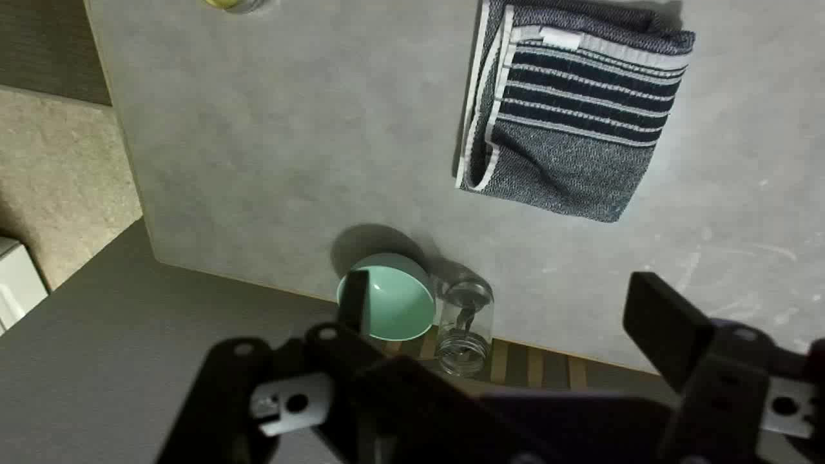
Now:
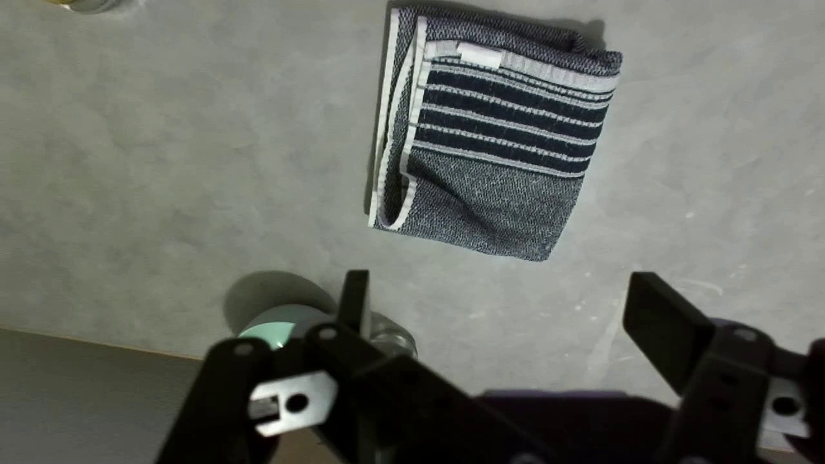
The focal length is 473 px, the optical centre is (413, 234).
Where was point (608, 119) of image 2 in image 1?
[680, 93]
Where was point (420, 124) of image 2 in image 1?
[504, 98]
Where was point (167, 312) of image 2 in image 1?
[286, 255]
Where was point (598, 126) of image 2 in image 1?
[669, 100]
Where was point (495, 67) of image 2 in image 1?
[574, 48]
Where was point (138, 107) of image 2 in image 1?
[271, 87]
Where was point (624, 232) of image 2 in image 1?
[694, 197]
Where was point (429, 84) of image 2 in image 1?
[514, 63]
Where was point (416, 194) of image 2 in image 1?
[498, 160]
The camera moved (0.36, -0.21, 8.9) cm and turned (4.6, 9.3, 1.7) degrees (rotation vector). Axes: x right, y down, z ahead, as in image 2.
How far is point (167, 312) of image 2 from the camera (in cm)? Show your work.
Match in image 1: (286, 255)
Lens distortion: small
Corrected for the turn = (286, 255) rotated by (-4.6, -9.3, -1.7) degrees = (199, 301)
Parallax in x = 199 - 167 = 32 px
Pixels from centre = 199 - 413 = -214 px
Depth = (focal length * move right - pixels from centre * move ahead) / parallax = (473 * 0.36 - (-214) * 8.9) / 32 = (170.28 - (-1904.6)) / 32 = 2074.88 / 32 = 64.8 cm
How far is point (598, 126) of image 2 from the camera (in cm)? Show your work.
Match in image 1: (669, 100)
Lens distortion: small
Corrected for the turn = (669, 100) rotated by (-4.6, -9.3, -1.7) degrees = (570, 142)
Parallax in x = 570 - 598 = -28 px
Pixels from centre = 570 - 413 = 157 px
Depth = (focal length * move right - pixels from centre * move ahead) / parallax = (473 * 0.36 - 157 * 8.9) / (-28) = (170.28 - 1397.3) / (-28) = -1227.02 / (-28) = 43.8 cm
